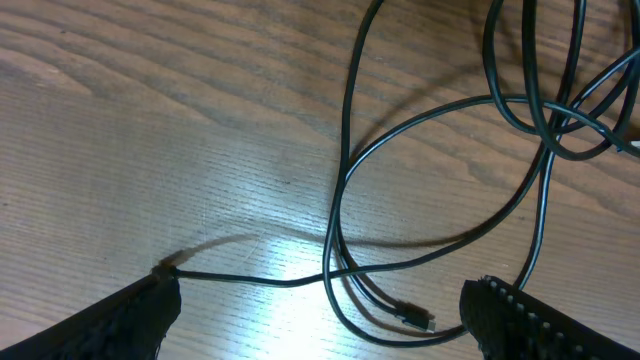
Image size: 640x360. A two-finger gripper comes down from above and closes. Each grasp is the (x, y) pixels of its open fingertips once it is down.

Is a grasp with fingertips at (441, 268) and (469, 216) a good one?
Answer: No

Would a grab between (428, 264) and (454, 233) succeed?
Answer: No

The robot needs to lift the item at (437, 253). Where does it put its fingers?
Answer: [[443, 227], [462, 259]]

